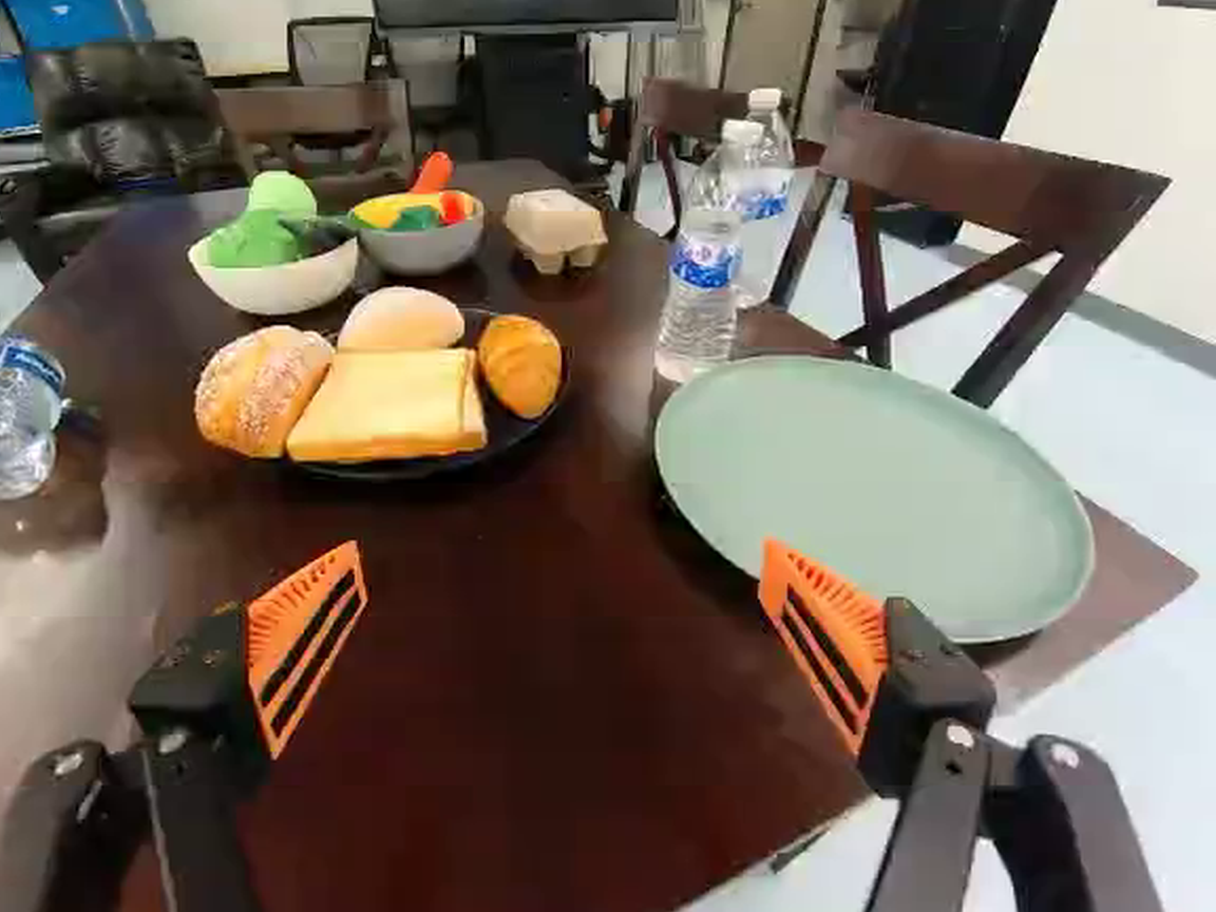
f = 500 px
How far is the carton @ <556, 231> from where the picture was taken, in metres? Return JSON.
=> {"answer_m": 0.586}
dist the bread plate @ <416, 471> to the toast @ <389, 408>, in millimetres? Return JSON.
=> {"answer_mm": 51}
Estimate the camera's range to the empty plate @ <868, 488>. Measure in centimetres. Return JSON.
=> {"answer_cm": 32.2}
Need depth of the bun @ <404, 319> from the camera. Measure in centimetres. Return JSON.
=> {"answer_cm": 42.9}
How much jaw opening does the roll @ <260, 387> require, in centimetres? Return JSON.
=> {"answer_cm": 6.7}
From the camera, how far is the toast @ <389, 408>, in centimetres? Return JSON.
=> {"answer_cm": 34.3}
